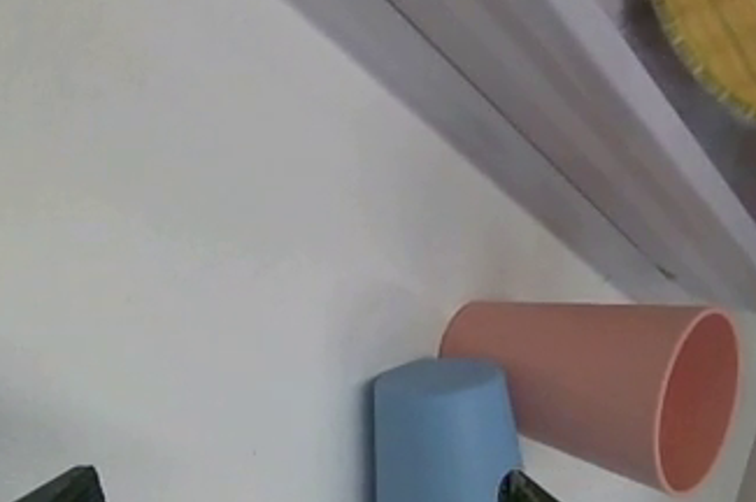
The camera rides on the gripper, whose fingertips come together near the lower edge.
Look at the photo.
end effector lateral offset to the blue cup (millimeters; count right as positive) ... 57
